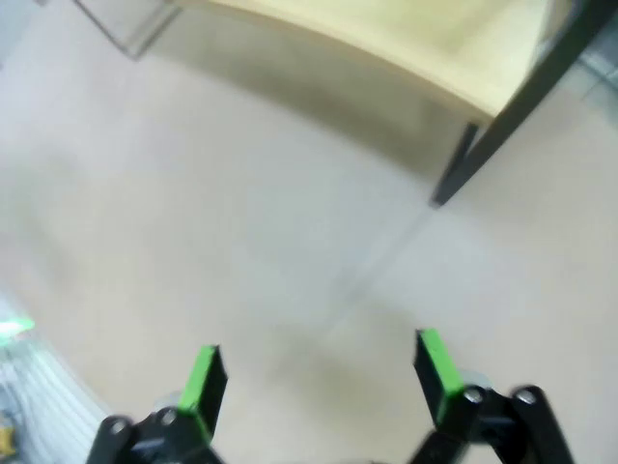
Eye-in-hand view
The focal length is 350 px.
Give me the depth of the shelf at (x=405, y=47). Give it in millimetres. 147 mm.
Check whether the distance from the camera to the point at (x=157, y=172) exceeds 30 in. No.
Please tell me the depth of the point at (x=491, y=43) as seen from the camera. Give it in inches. 5.6 in.
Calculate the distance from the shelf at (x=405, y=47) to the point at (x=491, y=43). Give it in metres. 0.049 m.
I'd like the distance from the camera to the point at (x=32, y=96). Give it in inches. 15.6 in.
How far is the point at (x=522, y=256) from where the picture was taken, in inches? 11.0 in.
